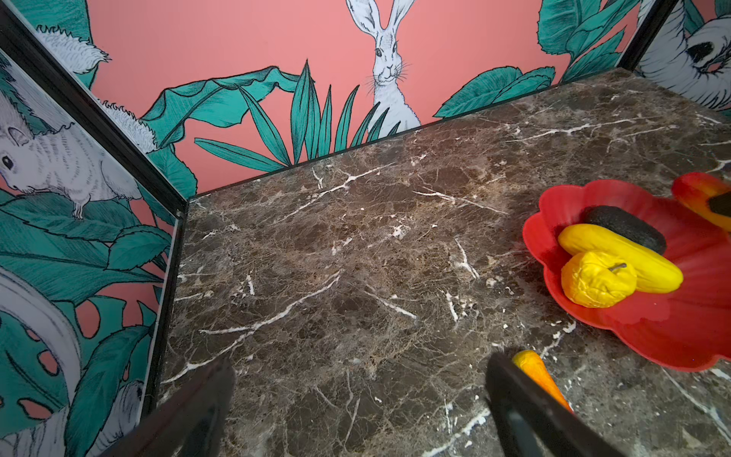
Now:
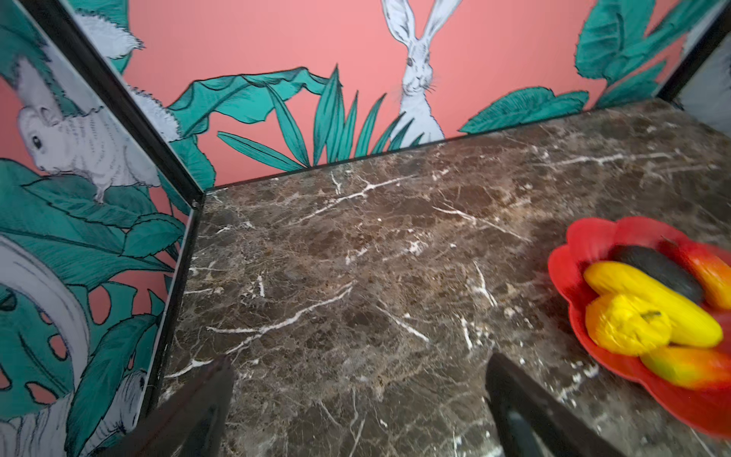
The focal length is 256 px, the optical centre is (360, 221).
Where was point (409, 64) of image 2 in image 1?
[378, 54]
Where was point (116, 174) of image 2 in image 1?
[94, 189]
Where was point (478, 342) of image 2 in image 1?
[463, 313]
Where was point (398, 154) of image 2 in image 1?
[377, 144]
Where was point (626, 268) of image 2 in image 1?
[593, 228]
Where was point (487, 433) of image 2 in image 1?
[476, 397]
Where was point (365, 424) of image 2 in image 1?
[361, 403]
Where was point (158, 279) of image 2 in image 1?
[148, 290]
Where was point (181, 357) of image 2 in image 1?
[176, 361]
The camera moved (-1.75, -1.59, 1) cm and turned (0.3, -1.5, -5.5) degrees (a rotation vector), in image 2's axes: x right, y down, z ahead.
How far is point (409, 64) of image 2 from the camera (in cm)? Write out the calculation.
In image 1: (378, 54)
Lens distortion: small, but non-square pixels can throw off triangulation
Depth ≈ 49.6 cm
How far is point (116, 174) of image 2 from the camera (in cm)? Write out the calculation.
In image 1: (94, 189)
Lens distortion: small
With the camera's turn undone = (94, 189) rotated by (-0.3, 1.5, 5.5) degrees = (112, 167)
Parallax in y = 167 − 174 = -7 px, too small to triangulate
Depth ≈ 42.2 cm
